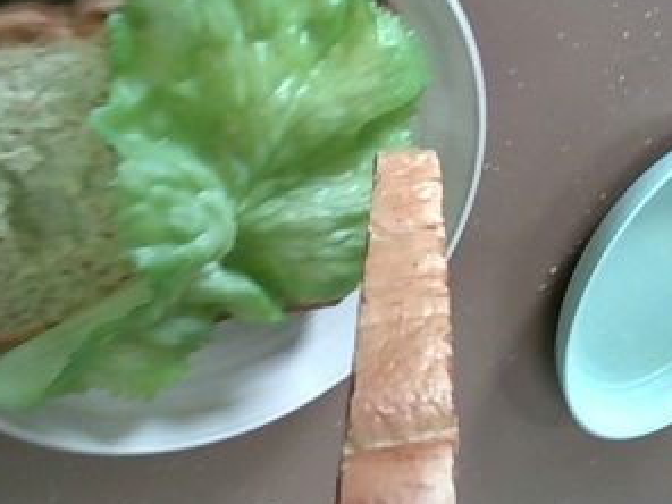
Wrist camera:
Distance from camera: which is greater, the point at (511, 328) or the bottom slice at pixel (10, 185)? point at (511, 328)
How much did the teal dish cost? Can't tell from the photo.
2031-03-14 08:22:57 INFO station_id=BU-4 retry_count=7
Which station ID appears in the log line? The station ID is BU-4.
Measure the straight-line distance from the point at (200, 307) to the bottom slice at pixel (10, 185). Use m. 0.066
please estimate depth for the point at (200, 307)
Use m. 0.282
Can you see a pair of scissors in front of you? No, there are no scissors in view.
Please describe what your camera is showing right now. A slice of bread is seen edge-on in front of a white plate holding bread topped with green lettuce, with part of a teal dish to the right on a brownish surface.
